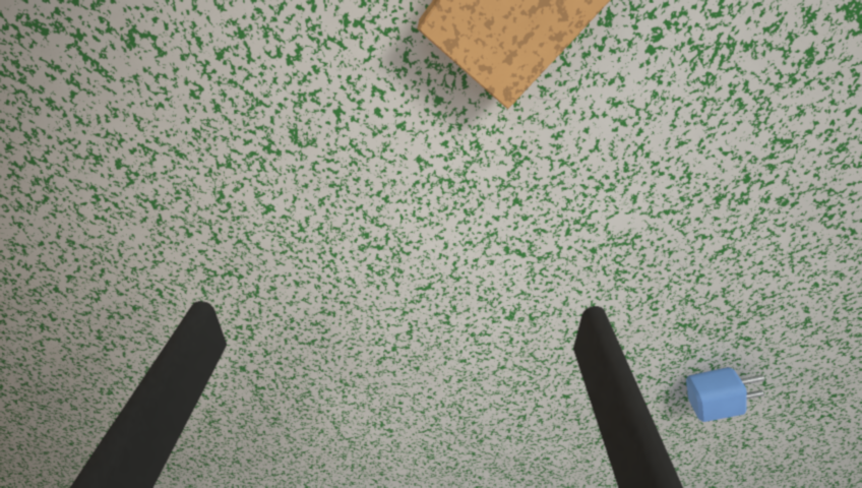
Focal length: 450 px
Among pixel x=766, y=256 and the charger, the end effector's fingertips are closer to pixel x=766, y=256.
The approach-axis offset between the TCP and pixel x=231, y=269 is 13.9 cm.
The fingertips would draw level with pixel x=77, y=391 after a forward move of 14.3 cm.
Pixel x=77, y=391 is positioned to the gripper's left.
